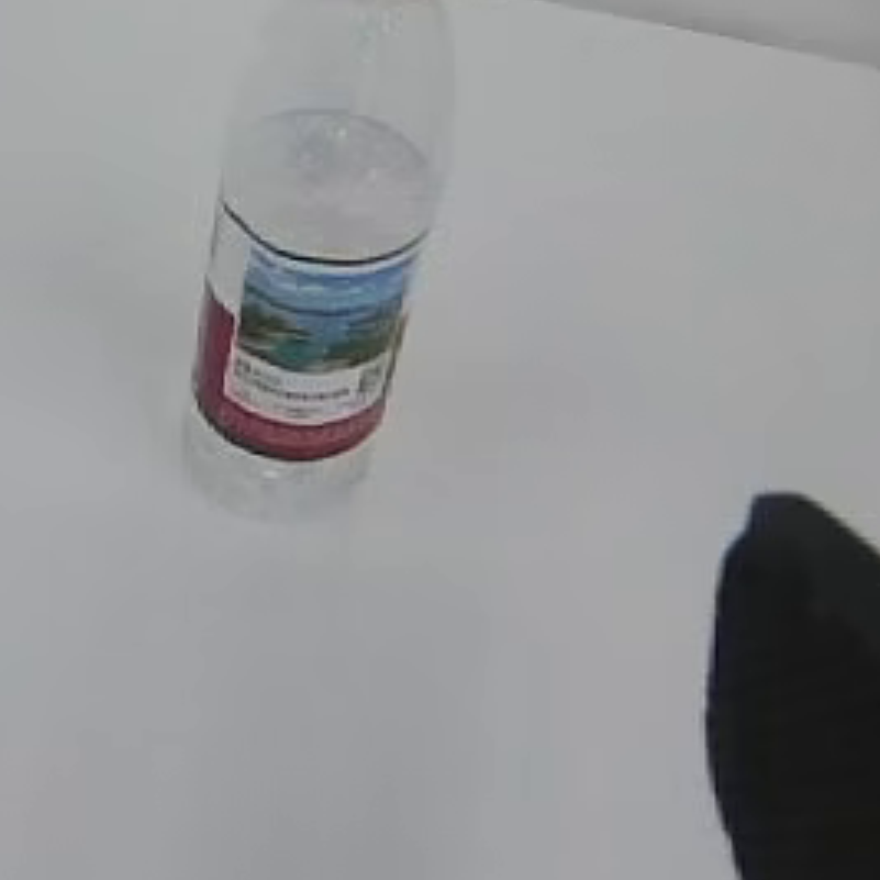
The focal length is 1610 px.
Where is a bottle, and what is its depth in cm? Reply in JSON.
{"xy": [337, 149], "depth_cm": 41.5}
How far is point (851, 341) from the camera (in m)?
0.615
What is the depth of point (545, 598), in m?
0.512
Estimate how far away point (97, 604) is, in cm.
48.7
